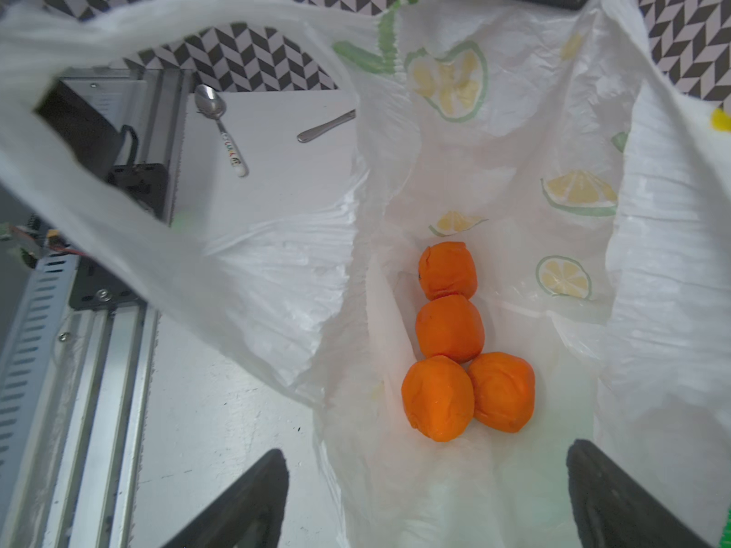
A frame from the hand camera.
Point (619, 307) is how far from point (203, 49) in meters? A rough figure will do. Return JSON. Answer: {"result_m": 0.67}
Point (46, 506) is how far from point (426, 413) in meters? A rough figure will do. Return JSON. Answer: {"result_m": 0.33}
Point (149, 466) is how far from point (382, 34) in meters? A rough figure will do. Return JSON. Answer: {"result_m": 0.38}
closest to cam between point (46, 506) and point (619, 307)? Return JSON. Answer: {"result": "point (619, 307)"}
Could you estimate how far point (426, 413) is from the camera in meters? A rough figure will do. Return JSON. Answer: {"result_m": 0.27}
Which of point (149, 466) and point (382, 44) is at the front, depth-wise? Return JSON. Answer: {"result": "point (382, 44)"}
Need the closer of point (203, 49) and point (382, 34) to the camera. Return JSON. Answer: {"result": "point (382, 34)"}
